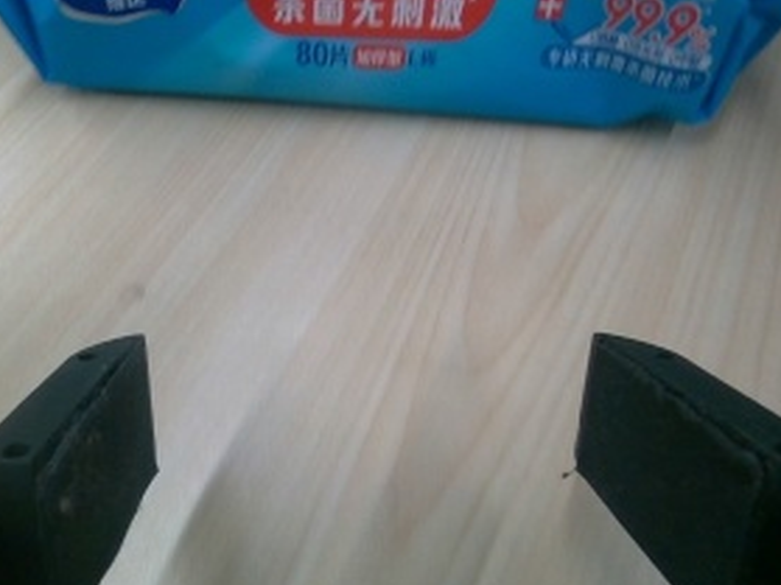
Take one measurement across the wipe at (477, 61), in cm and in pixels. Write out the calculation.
Real size ≈ 18.7 cm
Opposite edges: (32, 61), (751, 61)
Size in the image = 751 - 32 = 719 px
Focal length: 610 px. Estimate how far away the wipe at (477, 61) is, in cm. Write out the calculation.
Distance from the camera = focal length · real size / size in the image = 610 · 18.7 / 719 = 15.9 cm
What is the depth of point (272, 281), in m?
0.147
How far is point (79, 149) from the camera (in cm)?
16.9
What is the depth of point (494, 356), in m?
0.136
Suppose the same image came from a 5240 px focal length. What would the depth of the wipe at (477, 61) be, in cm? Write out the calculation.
Distance from the camera = focal length · real size / size in the image = 5240 · 18.7 / 719 = 136.3 cm
